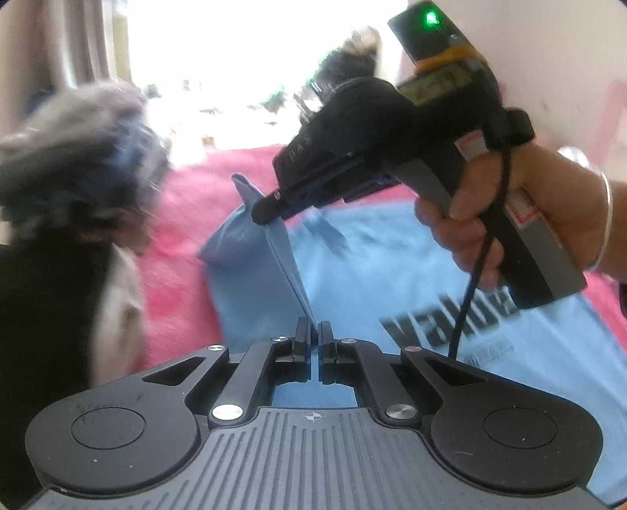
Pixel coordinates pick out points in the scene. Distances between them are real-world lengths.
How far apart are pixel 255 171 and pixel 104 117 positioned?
0.28 m

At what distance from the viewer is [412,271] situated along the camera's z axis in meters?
0.33

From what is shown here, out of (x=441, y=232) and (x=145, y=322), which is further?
(x=145, y=322)

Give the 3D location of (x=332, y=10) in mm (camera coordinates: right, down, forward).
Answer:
(132, -1847, 1615)

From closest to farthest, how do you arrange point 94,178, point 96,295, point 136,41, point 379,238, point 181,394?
point 181,394, point 96,295, point 94,178, point 379,238, point 136,41

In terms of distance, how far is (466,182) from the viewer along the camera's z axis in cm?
11.9

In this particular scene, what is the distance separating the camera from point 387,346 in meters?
0.25

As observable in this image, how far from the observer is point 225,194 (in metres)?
0.43

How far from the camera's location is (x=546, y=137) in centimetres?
98.8

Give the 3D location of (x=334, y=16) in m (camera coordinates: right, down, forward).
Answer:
(0.144, -1.811, 1.651)

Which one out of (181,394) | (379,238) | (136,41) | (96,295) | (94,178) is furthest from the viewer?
(136,41)

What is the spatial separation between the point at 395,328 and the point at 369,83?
214 mm

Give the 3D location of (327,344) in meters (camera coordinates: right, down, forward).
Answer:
(0.004, 0.031, 0.104)

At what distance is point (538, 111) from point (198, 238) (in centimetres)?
184.4

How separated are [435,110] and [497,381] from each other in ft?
0.36

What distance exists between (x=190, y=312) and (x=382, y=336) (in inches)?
7.28

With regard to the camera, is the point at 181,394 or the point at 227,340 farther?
the point at 227,340

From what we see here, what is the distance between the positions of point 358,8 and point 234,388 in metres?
2.37

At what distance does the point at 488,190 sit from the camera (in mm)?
113

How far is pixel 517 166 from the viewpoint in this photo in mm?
105

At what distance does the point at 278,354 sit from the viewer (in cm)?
9.9

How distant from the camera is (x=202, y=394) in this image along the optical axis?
70 mm

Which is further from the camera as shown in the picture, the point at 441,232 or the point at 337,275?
the point at 337,275
